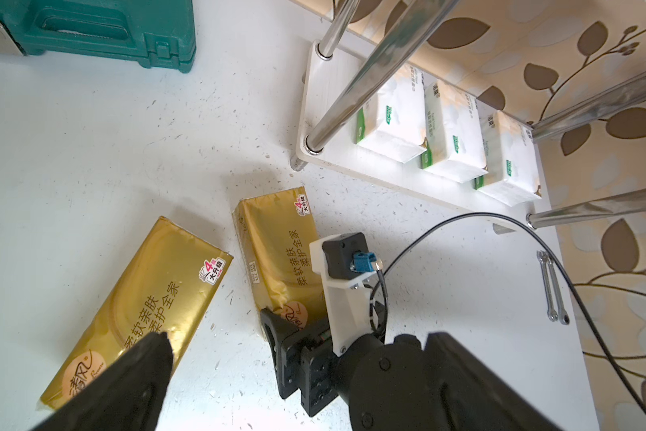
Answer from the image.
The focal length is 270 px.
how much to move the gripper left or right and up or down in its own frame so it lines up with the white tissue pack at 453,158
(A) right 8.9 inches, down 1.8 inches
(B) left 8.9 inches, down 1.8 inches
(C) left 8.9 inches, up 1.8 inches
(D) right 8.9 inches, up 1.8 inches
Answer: (A)
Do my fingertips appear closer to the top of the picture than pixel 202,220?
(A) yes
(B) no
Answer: (B)
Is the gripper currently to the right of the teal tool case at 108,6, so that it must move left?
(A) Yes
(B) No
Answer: (A)
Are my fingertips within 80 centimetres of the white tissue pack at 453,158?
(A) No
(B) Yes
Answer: (B)
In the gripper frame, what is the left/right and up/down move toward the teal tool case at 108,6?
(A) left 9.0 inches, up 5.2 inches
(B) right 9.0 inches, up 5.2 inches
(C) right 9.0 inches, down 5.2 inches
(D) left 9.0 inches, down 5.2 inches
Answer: (A)
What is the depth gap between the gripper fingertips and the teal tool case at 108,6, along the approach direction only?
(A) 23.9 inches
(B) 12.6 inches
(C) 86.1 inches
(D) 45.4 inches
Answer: (B)
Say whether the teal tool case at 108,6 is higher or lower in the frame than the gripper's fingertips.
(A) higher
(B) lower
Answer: (A)
